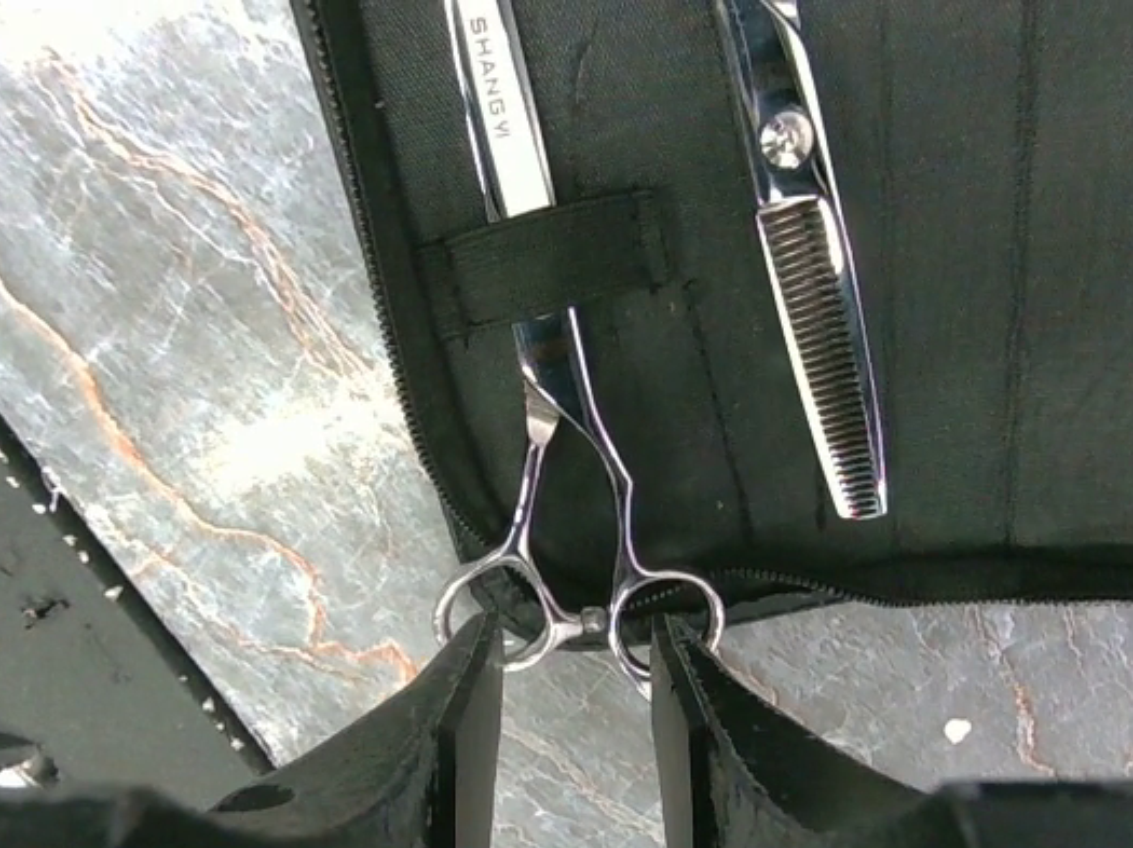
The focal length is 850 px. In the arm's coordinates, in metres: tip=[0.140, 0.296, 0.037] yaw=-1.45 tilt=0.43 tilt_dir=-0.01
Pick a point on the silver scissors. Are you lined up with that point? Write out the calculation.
Silver scissors: pixel (503, 130)
Going straight down, the gripper lands at: (572, 577)
Gap right in the image ≈ -0.010 m
Gap up in the image ≈ 0.082 m
Image right, in the arm's axes = (cos(yaw), sin(yaw)) = (cos(-1.45), sin(-1.45)) = (0.121, -0.993)
Image up, in the arm's axes = (-sin(yaw), cos(yaw)) = (0.993, 0.121)
Move = gap right · image right + gap up · image up = -0.010 · (0.121, -0.993) + 0.082 · (0.993, 0.121) = (0.080, 0.020) m
New position = tip + move = (0.140, 0.296) + (0.080, 0.020) = (0.220, 0.316) m
Length of the move = √(0.080² + 0.020²) = 0.082 m
Lined up (within 0.02 m)? 0.082 ≥ 0.02, so no
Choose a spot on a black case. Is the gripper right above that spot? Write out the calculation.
Black case: pixel (1060, 167)
Going straight down, the gripper lands at: (572, 577)
Gap right in the image ≈ 0.085 m
Gap up in the image ≈ 0.076 m
Image right, in the arm's axes = (cos(yaw), sin(yaw)) = (cos(-1.45), sin(-1.45)) = (0.121, -0.993)
Image up, in the arm's axes = (-sin(yaw), cos(yaw)) = (0.993, 0.121)
Move = gap right · image right + gap up · image up = 0.085 · (0.121, -0.993) + 0.076 · (0.993, 0.121) = (0.086, -0.075) m
New position = tip + move = (0.140, 0.296) + (0.086, -0.075) = (0.226, 0.221) m
Length of the move = √(0.086² + (-0.075)²) = 0.114 m
Lined up (within 0.02 m)? 0.114 ≥ 0.02, so no
